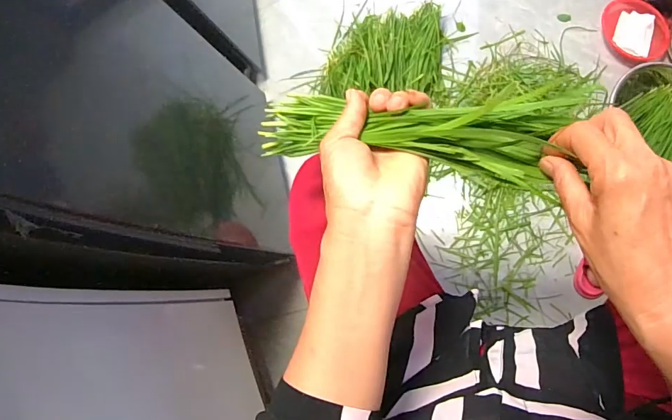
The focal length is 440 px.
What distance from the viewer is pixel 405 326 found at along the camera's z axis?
0.46 m

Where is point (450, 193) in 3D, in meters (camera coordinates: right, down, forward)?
(0.236, -0.033, 0.881)

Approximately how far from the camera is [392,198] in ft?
0.94

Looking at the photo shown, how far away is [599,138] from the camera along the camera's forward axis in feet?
0.72

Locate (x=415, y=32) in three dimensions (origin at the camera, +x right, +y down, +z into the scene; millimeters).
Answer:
(173, -402, 920)

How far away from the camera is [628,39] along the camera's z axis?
0.77 metres

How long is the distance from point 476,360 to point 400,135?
0.877 ft

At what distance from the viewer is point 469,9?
3.072 ft

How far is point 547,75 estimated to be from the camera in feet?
2.78

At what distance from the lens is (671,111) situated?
700mm

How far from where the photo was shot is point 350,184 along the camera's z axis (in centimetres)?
29.0

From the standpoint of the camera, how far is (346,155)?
30.1cm

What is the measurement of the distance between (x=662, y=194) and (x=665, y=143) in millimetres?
698

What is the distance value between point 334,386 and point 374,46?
2.672 feet

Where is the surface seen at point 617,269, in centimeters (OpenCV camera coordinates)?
(15.5, 3.8, 20.7)
